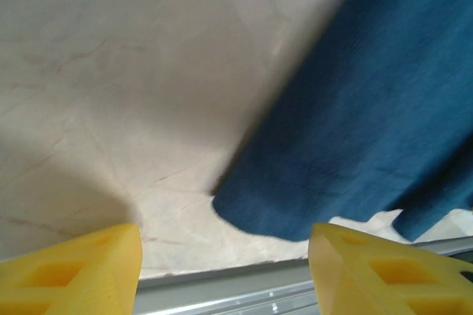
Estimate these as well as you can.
(1) What's the approach-axis offset to the cloth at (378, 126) from the fingertips in cm?
Solution: Looks like 1.6 centimetres.
(2) Lining up with the cloth — what's the left/right and up/down move for the gripper in cm?
Solution: I'd say 4.5 centimetres right and 2.9 centimetres up.
